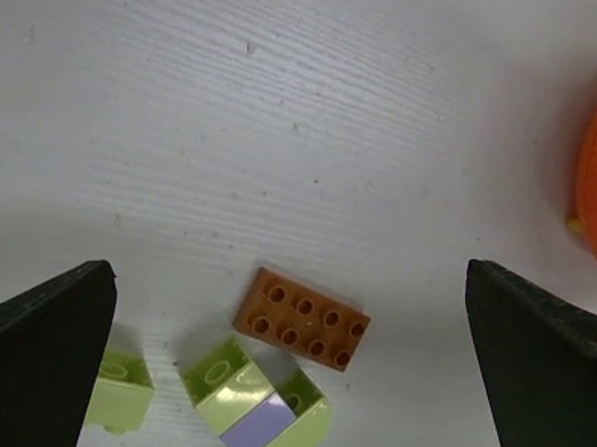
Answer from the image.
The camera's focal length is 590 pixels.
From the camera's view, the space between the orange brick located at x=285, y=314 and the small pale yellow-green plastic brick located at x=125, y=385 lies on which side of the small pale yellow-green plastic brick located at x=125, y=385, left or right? Right.
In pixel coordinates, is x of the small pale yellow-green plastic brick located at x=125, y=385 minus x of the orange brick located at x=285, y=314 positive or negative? Negative.
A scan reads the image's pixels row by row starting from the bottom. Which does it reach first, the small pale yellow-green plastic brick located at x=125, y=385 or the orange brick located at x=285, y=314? The small pale yellow-green plastic brick.
